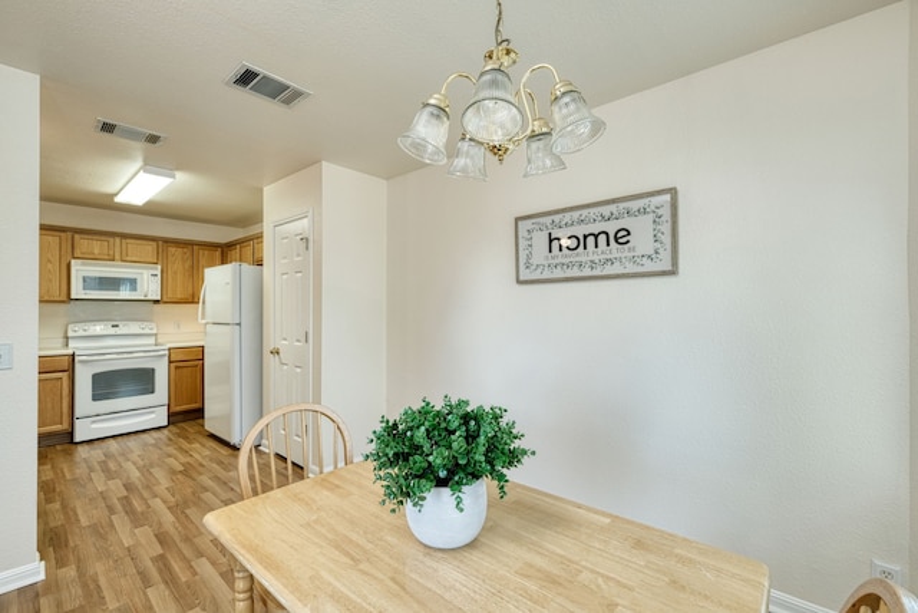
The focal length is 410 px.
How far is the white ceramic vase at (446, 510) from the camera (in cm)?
101.8
